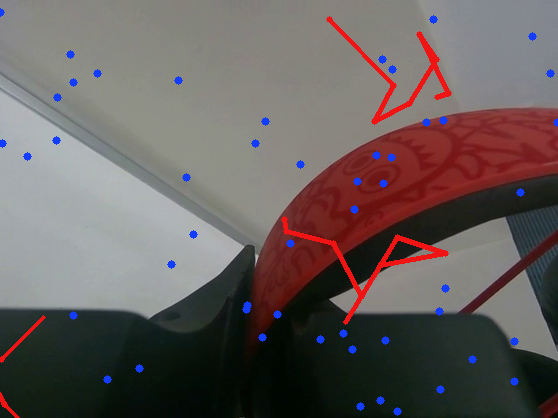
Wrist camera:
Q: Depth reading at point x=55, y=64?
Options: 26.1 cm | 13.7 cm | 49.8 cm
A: 49.8 cm
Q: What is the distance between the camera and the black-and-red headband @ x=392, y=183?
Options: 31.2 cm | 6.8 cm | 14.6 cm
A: 6.8 cm
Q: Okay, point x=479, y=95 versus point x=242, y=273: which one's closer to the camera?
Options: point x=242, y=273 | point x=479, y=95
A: point x=242, y=273
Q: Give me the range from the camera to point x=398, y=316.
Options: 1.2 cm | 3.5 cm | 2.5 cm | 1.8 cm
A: 3.5 cm
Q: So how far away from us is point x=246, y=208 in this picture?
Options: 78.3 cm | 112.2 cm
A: 78.3 cm
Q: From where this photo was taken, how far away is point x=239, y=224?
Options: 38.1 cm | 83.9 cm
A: 83.9 cm
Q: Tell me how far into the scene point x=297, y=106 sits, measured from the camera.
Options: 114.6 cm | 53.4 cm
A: 53.4 cm
